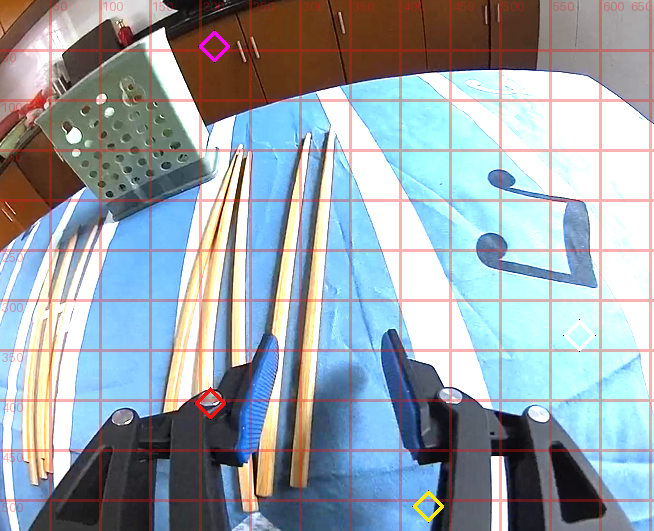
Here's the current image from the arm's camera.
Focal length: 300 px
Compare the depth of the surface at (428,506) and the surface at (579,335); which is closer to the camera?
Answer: The surface at (428,506).
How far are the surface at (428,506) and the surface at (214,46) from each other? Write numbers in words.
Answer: One hundred forty-two centimetres.
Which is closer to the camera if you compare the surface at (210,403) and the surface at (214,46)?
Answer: The surface at (210,403).
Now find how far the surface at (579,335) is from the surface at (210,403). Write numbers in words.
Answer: Seventeen centimetres.
